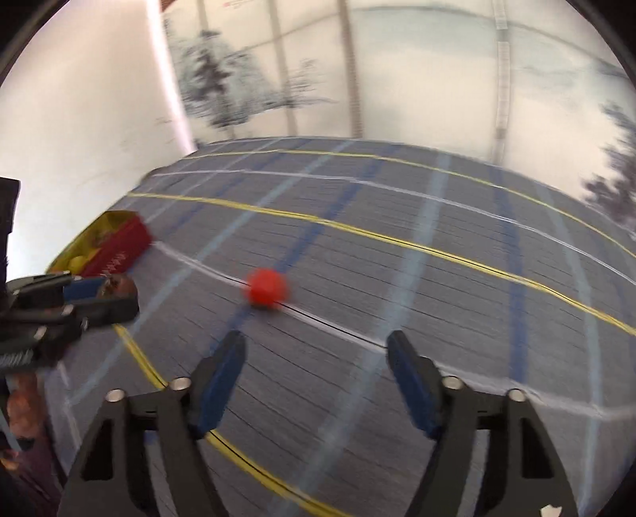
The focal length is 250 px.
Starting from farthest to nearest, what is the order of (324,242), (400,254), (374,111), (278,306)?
1. (374,111)
2. (324,242)
3. (400,254)
4. (278,306)

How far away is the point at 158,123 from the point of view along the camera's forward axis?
1.290 metres

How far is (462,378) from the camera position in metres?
0.124

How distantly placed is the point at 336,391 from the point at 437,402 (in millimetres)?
80

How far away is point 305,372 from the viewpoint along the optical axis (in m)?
0.146

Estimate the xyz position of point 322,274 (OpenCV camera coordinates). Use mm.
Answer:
(5, 3, 205)

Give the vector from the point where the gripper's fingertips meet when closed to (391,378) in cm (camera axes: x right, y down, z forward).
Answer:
(4.5, 2.9, 0.6)

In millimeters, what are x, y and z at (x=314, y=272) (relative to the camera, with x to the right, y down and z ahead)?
(-2, 1, 208)

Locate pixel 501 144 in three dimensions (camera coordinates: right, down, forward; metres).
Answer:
(0.562, -0.383, 0.510)

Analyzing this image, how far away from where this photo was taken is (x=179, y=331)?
17.8 centimetres

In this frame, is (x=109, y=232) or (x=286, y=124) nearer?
(x=109, y=232)

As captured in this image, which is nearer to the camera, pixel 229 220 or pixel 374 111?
pixel 229 220

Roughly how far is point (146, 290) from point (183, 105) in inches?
71.36

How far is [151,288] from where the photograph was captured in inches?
8.66

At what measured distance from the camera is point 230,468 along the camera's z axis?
0.102 m

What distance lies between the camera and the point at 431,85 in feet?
1.705

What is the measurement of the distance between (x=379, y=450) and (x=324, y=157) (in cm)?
43.5

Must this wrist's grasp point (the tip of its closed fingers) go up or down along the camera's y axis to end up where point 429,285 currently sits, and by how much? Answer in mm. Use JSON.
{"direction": "up", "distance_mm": 25}

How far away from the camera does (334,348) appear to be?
15.6cm

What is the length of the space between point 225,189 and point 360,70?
0.640 metres

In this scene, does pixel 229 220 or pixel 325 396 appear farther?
pixel 229 220

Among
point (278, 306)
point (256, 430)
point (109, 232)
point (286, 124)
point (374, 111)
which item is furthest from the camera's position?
point (286, 124)

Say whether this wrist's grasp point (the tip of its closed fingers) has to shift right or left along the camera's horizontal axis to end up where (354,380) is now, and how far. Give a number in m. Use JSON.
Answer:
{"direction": "right", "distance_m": 0.022}

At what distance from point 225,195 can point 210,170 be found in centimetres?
17.5

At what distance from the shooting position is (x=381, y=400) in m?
0.126

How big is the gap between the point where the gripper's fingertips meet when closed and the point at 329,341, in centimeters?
3.3

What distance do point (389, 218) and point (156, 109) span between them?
1953mm
